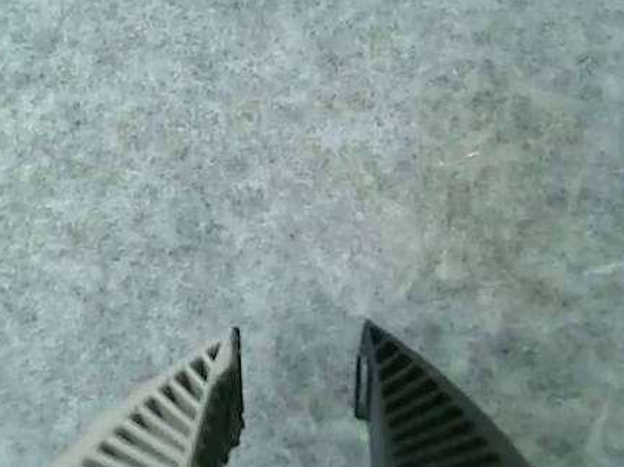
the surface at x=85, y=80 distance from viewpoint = 17.4 centimetres.
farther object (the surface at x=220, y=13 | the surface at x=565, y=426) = The surface at x=220, y=13.
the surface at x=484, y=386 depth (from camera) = 14.7 centimetres.
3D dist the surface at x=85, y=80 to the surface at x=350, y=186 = 7.6 centimetres.
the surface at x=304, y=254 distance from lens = 15.8 centimetres.
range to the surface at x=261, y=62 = 17.5 centimetres.
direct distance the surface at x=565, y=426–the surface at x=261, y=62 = 11.8 centimetres.
